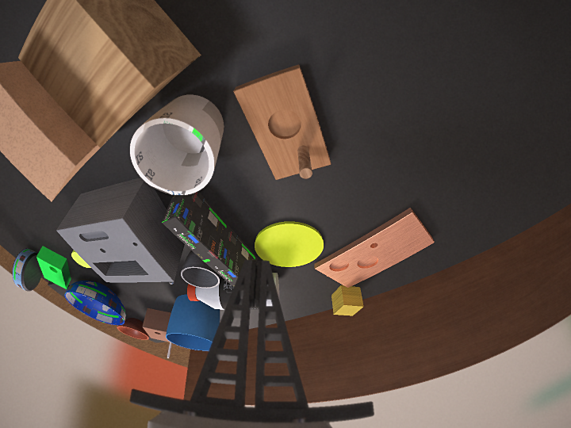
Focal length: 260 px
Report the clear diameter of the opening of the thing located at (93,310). About 140mm
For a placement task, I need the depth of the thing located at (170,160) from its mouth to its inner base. About 53mm
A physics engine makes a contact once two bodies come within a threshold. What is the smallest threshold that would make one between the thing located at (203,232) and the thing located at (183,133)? About 31mm
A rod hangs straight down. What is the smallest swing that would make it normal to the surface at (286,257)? About 0 deg
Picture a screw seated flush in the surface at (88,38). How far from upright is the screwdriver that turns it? About 0 deg
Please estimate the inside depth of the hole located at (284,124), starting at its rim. About 5mm
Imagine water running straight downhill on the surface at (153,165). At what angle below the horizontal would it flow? About 87 deg
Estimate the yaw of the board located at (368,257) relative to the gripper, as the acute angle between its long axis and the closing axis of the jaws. About 47 deg
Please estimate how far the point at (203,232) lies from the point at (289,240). About 112mm
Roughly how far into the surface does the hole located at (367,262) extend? About 4mm
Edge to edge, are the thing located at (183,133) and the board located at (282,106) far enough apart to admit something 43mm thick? No
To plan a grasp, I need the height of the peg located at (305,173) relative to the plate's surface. About 35mm
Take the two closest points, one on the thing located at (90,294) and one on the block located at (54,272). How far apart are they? About 13mm
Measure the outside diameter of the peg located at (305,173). About 10mm
